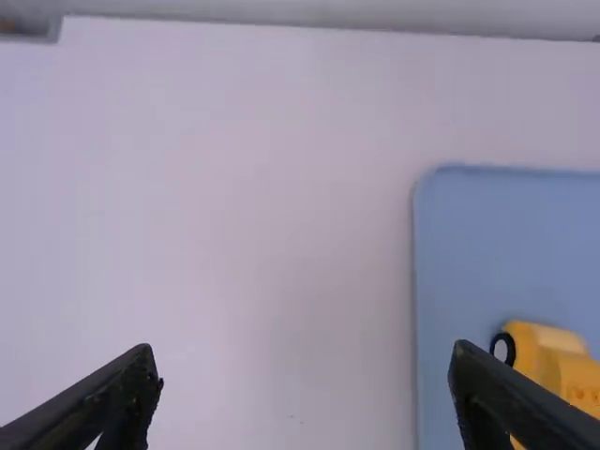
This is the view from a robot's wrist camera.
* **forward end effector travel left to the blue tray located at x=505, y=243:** 20.3 cm
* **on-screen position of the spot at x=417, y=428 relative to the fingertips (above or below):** below
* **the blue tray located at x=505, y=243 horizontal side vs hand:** right
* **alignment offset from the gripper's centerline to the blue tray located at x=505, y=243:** 17.1 cm right, then 7.3 cm down
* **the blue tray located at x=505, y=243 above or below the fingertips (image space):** above
